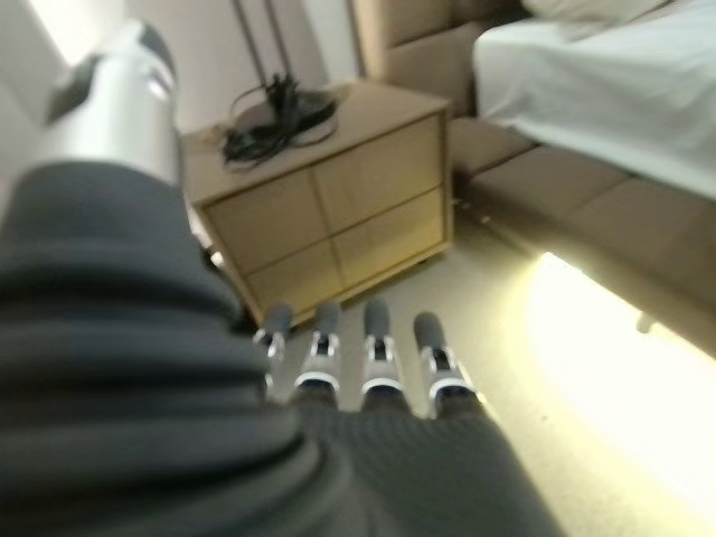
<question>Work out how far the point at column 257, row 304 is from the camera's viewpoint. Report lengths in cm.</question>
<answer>61.1</answer>
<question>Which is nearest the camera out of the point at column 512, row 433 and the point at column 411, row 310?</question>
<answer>point at column 512, row 433</answer>
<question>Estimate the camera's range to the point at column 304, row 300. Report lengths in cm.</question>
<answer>65.3</answer>
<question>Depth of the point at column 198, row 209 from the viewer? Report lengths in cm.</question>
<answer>50.2</answer>
